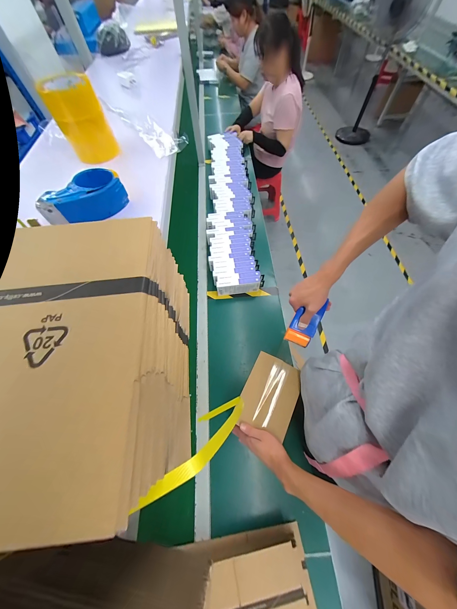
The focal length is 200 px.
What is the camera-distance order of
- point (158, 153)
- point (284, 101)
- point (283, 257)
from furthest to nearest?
1. point (283, 257)
2. point (284, 101)
3. point (158, 153)

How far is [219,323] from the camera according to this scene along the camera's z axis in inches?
31.96

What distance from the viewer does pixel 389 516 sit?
0.309 meters

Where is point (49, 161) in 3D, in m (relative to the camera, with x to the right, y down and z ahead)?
(-0.517, -0.412, 0.586)

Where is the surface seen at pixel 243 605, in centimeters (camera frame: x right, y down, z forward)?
(3.2, 62.8, 42.4)

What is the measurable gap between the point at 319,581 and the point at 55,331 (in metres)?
0.829

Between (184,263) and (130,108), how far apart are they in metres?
0.879

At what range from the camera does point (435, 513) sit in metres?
0.217

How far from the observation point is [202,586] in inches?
6.56

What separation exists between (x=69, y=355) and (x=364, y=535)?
464 mm

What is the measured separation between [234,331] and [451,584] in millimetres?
645

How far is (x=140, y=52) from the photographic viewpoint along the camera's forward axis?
3.222 ft

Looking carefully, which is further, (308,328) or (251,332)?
(251,332)

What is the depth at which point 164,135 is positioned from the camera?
0.564 m

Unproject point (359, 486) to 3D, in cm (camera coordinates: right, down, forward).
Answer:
(25.0, 34.8, 38.9)

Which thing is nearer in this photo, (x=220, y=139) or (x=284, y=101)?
(x=284, y=101)

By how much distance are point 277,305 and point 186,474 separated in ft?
2.453

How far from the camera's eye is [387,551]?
27.5 cm

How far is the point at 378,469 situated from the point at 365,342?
0.208 m

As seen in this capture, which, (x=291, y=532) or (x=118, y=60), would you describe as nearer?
(x=291, y=532)

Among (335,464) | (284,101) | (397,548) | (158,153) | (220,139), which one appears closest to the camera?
(397,548)

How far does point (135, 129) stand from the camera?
0.536m

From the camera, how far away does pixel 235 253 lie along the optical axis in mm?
882
